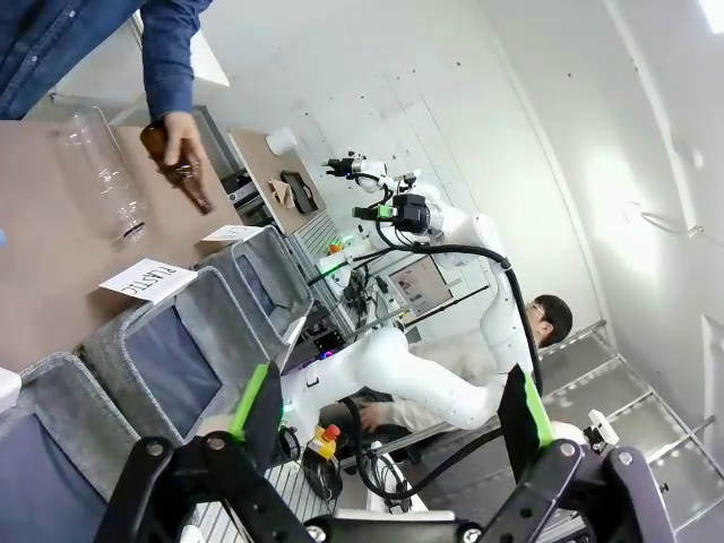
**Question:** How much distance lies between pixel <678, 69> and pixel <140, 334>, point to point (m)?
**Answer:** approx. 2.14 m

**Question:** From the camera's point of view, which is nearer: pixel <337, 436> or pixel <166, 382>?
**Answer:** pixel <166, 382>

**Question:** Is pixel <705, 192> at a shallower depth than pixel <140, 334>?
**Answer:** no

**Question:** Report the depth value at pixel <336, 125>. Use m.
**Answer:** approx. 3.44 m

**Question:** Given pixel <678, 69> and pixel <515, 108>, return the one closer to the camera.
**Answer:** pixel <678, 69>

